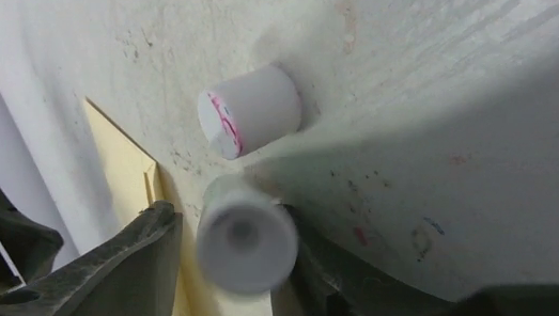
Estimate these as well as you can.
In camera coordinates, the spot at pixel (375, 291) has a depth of 78 millimeters.
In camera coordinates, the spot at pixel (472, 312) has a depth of 37 millimeters.
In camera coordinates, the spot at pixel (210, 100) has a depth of 118 millimeters.
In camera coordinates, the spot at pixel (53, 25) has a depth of 306 millimeters.
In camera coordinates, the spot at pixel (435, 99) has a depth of 90 millimeters.
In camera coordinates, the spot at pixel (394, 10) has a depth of 89 millimeters.
